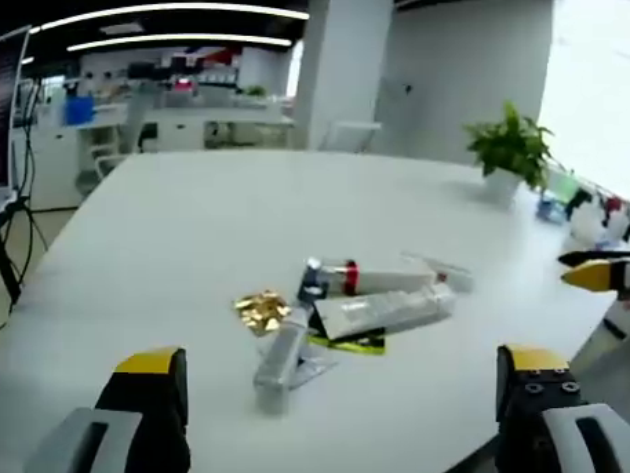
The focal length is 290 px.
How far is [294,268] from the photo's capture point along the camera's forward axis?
17.47 inches

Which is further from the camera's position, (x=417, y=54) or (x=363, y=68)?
(x=417, y=54)

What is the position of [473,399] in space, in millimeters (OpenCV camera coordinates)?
(166, 177, 244)

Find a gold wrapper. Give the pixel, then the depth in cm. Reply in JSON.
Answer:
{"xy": [262, 308], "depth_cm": 35.2}

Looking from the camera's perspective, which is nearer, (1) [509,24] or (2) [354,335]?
(2) [354,335]

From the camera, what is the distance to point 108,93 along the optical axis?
392.8cm

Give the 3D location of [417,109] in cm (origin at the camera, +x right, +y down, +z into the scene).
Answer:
(115.5, -144.8, 297.2)

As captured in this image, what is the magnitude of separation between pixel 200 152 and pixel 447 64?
274.6 centimetres

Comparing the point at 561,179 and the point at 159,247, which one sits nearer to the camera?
the point at 159,247

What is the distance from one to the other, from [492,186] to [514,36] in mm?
2130

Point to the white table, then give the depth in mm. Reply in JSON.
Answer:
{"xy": [208, 232], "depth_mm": 509}

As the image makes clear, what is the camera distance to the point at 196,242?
0.476 m

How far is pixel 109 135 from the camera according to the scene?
197.0 centimetres

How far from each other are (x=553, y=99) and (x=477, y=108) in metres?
0.808

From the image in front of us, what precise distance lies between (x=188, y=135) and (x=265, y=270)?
2.118 metres

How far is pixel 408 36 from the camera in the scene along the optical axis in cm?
286.0

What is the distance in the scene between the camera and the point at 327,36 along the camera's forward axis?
2.286 metres

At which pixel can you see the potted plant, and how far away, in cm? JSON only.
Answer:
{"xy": [510, 149], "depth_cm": 83.5}

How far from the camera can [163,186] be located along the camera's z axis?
0.690 metres

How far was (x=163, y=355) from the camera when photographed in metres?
0.097
